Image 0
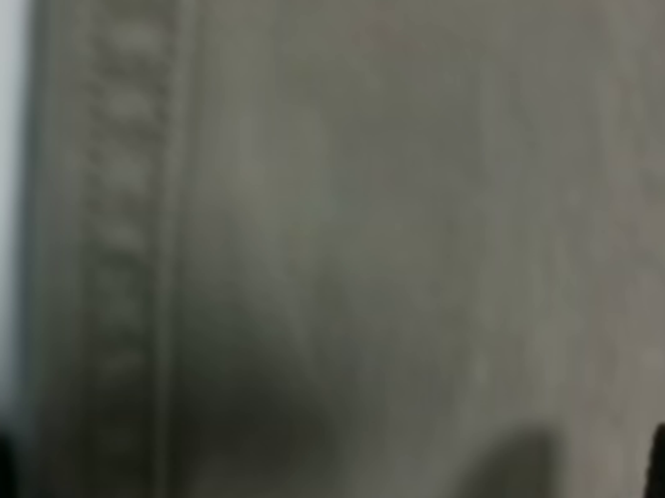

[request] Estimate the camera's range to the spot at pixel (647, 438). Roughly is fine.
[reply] 14 centimetres
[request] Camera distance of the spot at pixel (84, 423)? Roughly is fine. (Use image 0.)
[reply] 11 centimetres
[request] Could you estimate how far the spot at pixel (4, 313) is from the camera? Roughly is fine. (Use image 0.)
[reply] 11 centimetres
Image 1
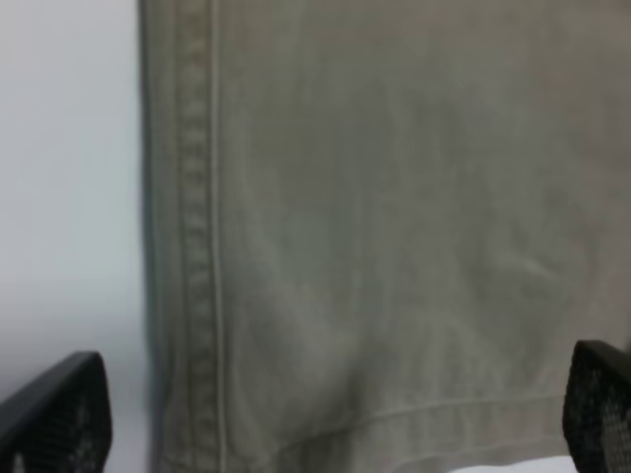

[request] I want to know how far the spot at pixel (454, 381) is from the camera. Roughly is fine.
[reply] 19 centimetres
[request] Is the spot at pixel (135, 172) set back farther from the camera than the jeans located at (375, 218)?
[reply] no
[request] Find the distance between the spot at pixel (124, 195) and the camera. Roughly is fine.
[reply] 14 centimetres
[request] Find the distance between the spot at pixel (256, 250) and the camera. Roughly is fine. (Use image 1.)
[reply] 15 centimetres
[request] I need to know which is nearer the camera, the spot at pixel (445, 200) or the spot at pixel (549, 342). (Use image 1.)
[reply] the spot at pixel (445, 200)
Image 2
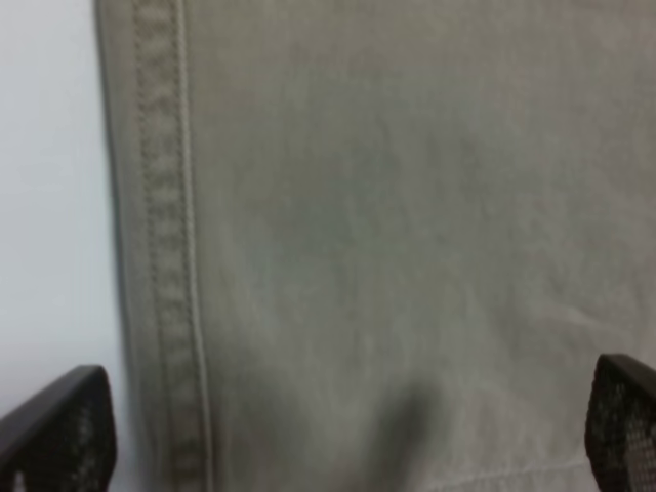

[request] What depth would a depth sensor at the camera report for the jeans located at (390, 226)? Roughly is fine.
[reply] 15 centimetres
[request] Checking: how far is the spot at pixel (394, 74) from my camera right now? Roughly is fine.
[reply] 14 centimetres
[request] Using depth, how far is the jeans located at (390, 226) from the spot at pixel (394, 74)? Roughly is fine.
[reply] 3 centimetres
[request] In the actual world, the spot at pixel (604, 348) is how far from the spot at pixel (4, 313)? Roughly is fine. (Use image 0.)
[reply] 8 centimetres
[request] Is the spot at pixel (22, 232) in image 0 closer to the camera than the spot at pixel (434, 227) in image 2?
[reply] yes
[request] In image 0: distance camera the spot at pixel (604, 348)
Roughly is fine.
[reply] 13 centimetres
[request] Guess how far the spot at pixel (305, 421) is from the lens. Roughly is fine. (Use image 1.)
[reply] 16 centimetres
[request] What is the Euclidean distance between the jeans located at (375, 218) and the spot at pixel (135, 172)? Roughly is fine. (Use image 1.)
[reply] 6 centimetres
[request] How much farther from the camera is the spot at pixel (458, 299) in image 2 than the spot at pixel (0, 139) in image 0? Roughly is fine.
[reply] 6 centimetres
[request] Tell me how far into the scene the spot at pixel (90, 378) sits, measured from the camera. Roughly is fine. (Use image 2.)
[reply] 12 centimetres
